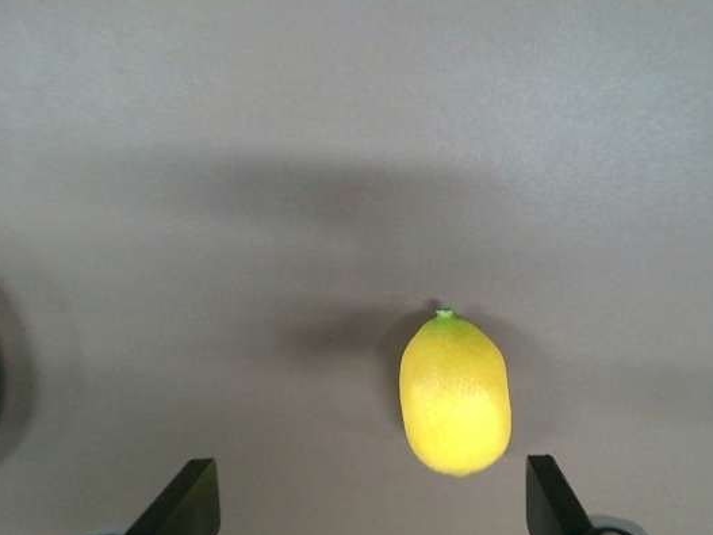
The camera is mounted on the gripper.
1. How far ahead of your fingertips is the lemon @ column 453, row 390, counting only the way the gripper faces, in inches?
It's 3.6 inches.
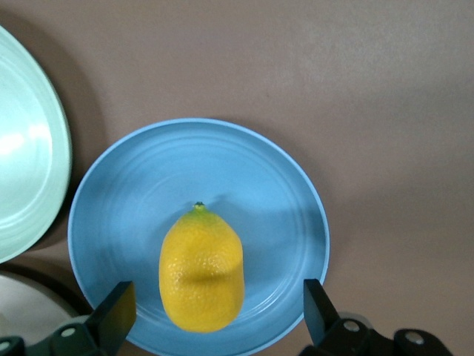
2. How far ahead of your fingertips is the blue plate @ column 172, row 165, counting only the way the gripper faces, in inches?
It's 2.3 inches.
